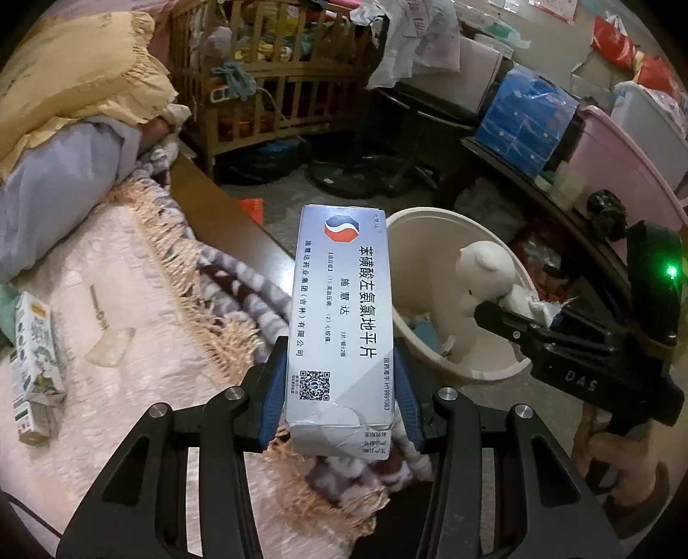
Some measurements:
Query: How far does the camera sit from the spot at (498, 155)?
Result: ~0.731 m
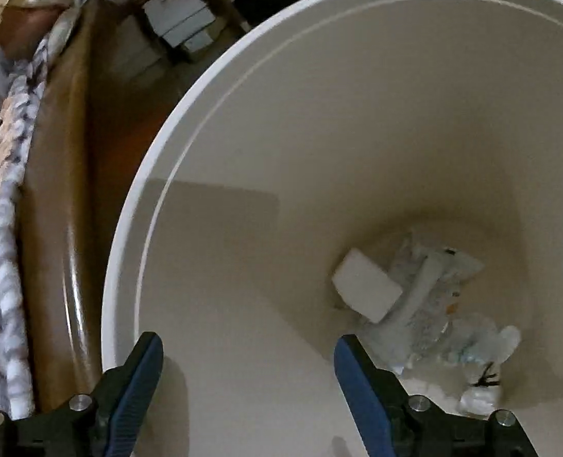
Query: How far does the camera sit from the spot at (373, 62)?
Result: ~0.135 m
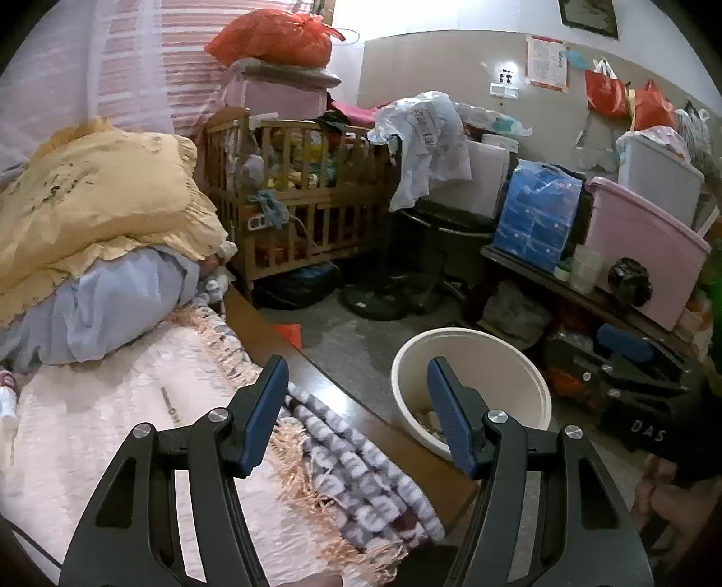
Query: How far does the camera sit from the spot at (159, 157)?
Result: ~0.381 m
